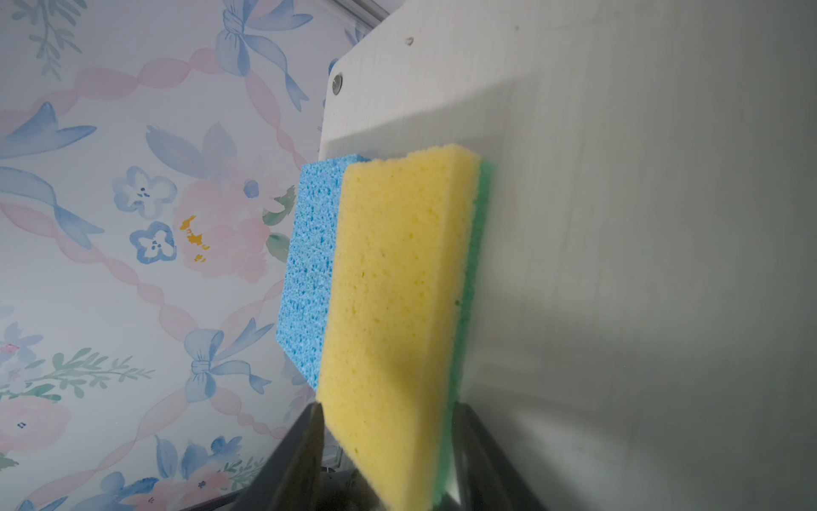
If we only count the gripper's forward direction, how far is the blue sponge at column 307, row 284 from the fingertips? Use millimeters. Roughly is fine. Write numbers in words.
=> eighty-eight millimetres
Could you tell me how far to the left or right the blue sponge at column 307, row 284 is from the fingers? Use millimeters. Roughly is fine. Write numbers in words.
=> left fifty-three millimetres
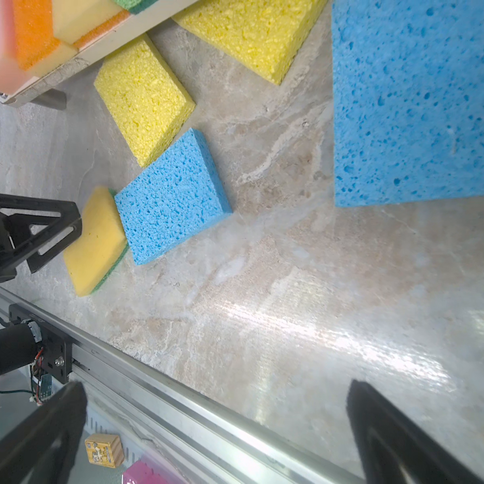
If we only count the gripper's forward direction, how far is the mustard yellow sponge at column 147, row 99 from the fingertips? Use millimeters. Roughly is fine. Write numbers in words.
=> two hundred twenty-seven millimetres
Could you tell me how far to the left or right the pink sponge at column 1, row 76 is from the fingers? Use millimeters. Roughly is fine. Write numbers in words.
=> left two hundred twenty-three millimetres
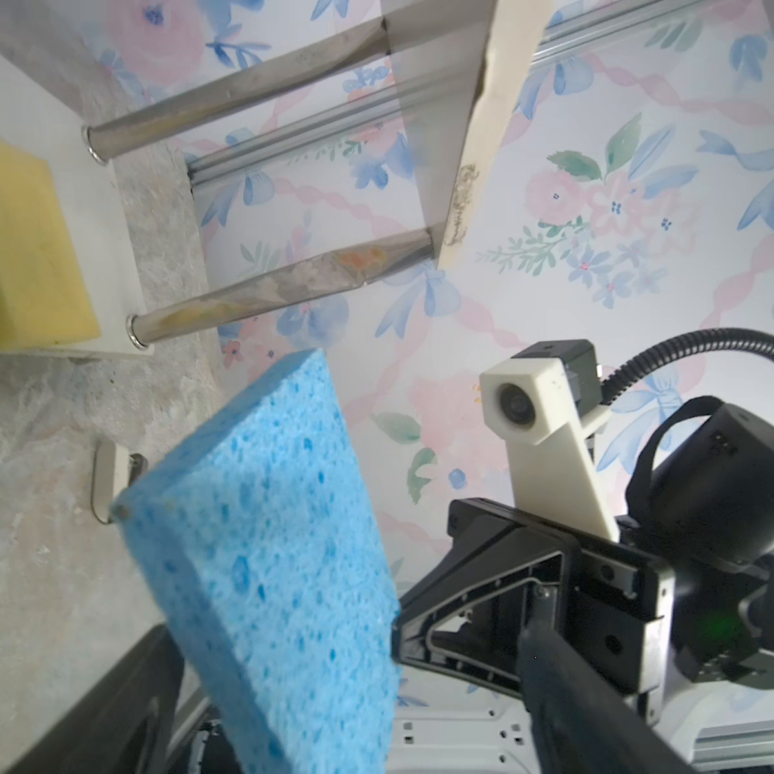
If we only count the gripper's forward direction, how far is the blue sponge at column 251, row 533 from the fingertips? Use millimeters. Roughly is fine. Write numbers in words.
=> ten millimetres
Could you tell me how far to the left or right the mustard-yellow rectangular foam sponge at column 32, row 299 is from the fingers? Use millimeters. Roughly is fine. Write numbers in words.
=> left one hundred ninety-two millimetres
